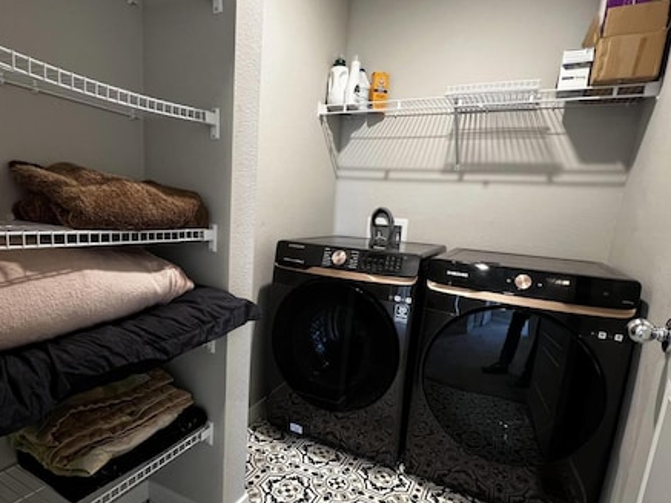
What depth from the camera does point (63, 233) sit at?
0.78 meters

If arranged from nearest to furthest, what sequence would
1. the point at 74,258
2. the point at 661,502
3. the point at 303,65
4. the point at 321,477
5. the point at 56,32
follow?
the point at 661,502 → the point at 74,258 → the point at 56,32 → the point at 321,477 → the point at 303,65

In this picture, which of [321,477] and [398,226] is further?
[398,226]

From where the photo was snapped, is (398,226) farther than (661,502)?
Yes

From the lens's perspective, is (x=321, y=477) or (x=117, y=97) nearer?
(x=117, y=97)

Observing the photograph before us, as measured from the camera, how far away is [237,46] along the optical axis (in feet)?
3.61

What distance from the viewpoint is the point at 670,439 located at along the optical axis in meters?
0.77

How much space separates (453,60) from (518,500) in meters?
2.06

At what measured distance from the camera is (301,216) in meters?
2.13

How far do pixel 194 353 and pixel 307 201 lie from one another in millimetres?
1164

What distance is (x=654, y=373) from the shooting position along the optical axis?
1119mm

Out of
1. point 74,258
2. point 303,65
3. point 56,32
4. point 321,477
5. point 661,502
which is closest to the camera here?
point 661,502

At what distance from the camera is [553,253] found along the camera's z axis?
2.01 meters

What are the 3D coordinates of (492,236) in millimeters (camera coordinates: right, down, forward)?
(817, -64, 2137)

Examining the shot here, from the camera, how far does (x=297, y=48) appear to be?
1.93m

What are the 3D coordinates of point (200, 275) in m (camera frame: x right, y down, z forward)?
(-0.43, 0.08, 1.20)

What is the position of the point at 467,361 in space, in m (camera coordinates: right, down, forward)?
(0.50, 0.43, 1.51)

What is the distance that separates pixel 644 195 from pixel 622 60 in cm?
50

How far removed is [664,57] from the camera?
61.1 inches

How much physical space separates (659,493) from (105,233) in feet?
4.21

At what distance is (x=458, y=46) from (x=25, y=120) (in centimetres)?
197

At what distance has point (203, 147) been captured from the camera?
45.7 inches

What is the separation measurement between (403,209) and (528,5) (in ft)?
3.62
